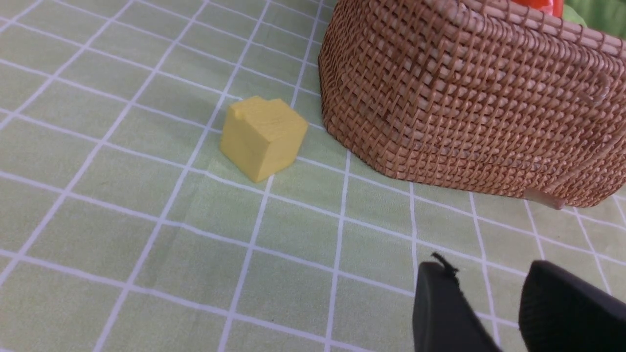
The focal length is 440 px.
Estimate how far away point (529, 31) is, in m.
0.239
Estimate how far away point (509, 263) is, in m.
0.291
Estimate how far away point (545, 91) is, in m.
0.263
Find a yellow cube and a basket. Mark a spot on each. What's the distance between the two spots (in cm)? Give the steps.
Yellow cube: pixel (266, 127), depth ~ 24.9 cm
Basket: pixel (472, 86), depth ~ 25.7 cm
Offset across the image ~ 12.1 cm
Depth offset = 25.7 - 24.9 = 0.8 cm
Distance = sqrt(offset across the image**2 + depth offset**2) = sqrt(12.1**2 + 0.8**2) = 12.1 cm
